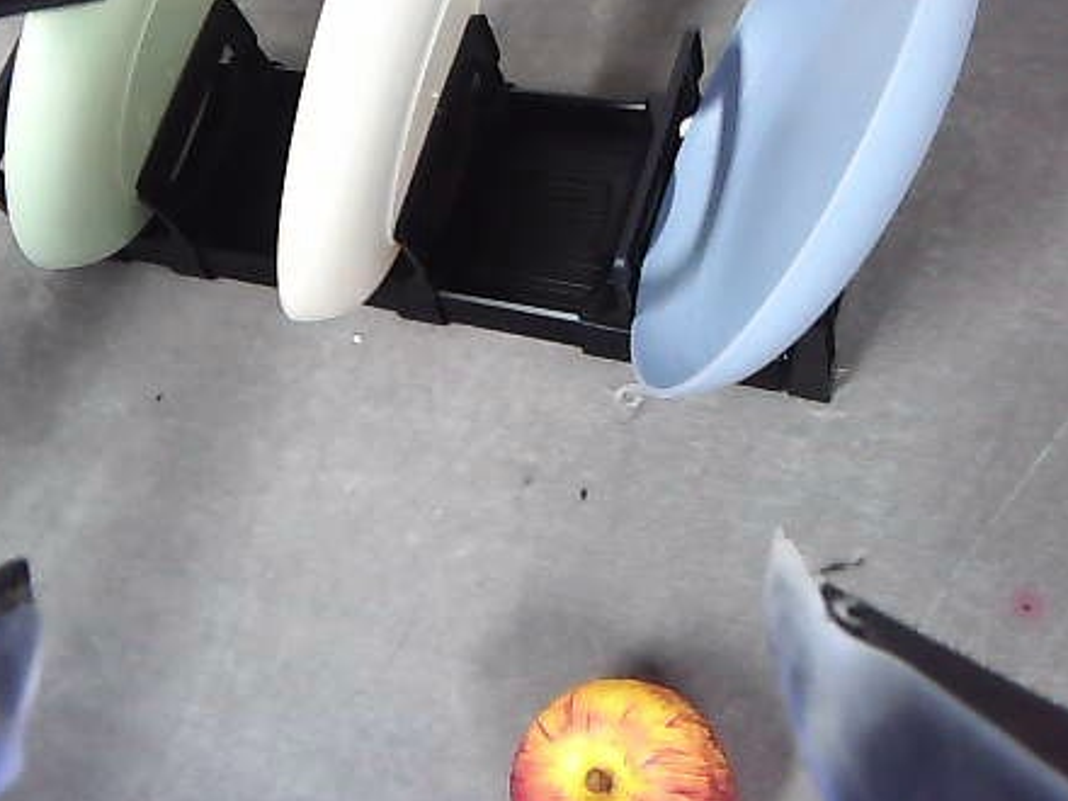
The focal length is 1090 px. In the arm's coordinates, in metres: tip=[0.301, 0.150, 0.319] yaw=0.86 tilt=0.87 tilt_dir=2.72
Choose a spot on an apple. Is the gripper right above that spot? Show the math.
Apple: at (625, 792)
Spot straight below the gripper: (653, 791)
Offset right in the image: about -0.008 m
Offset up in the image: about 0.001 m
Image right, in the arm's axes = (cos(yaw), sin(yaw)) = (cos(0.86), sin(0.86)) = (0.652, 0.758)
Image up, in the arm's axes = (-sin(yaw), cos(yaw)) = (-0.758, 0.652)
Move = offset right * image right + offset up * image up = -0.008 * (0.652, 0.758) + 0.001 * (-0.758, 0.652) = (-0.006, -0.005) m
Goal = tip + move = (0.301, 0.150) + (-0.006, -0.005) = (0.295, 0.145) m
Distance to move = sqrt((-0.006)^2 + (-0.005)^2) = 0.008 m
Lined up (within 0.02 m)? 0.008 < 0.02, so yes
